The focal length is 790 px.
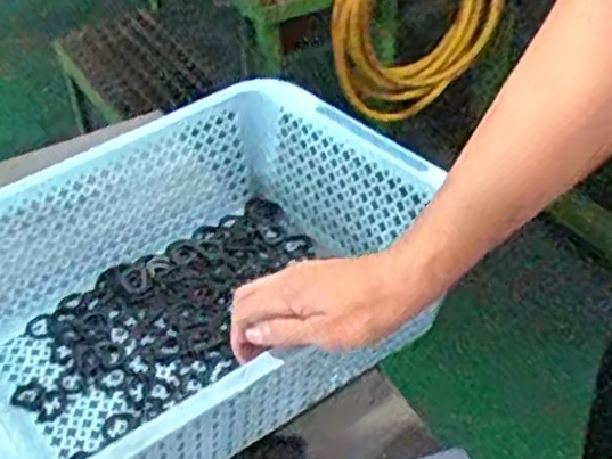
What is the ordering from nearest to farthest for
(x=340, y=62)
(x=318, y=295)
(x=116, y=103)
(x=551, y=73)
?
1. (x=551, y=73)
2. (x=318, y=295)
3. (x=340, y=62)
4. (x=116, y=103)

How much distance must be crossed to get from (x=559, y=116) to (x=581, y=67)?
2.6cm

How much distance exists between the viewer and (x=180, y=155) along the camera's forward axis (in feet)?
2.376

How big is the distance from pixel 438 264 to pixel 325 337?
0.076 metres

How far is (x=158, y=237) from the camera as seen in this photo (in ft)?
2.423

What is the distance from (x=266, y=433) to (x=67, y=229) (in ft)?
0.840

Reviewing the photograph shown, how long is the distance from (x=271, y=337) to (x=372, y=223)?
0.750 feet

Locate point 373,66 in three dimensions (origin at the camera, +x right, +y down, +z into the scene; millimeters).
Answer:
(130, -328, 1668)

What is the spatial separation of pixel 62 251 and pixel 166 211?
0.109 metres

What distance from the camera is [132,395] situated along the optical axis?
60.4 cm

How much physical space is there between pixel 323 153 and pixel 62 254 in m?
0.248

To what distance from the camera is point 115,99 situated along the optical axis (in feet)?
6.584

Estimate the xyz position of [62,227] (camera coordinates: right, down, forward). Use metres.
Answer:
(-0.213, -0.002, 0.669)

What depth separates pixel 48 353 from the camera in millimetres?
638

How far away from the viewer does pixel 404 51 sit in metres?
1.713

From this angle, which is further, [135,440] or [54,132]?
[54,132]

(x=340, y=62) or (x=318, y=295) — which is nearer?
(x=318, y=295)

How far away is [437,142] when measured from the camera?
1820mm

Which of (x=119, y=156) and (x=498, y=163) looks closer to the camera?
(x=498, y=163)

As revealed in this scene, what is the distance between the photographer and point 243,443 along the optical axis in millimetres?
556

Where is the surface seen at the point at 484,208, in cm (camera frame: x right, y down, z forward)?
(9.7, -1.0, 45.4)

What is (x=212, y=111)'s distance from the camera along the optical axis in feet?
2.403

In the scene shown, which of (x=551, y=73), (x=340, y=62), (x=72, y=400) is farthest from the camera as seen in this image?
(x=340, y=62)
